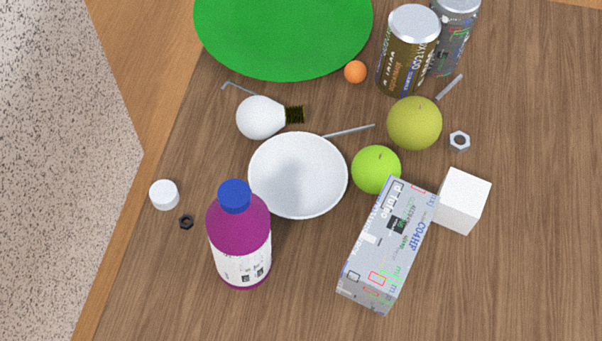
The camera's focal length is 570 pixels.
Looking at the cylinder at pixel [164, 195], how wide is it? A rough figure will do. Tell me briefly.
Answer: About 0.03 metres, judging by the image.
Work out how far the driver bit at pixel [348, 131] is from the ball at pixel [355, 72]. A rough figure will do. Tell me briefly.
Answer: approx 0.09 metres
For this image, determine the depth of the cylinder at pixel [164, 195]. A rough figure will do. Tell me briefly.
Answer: 0.69 metres from the camera.
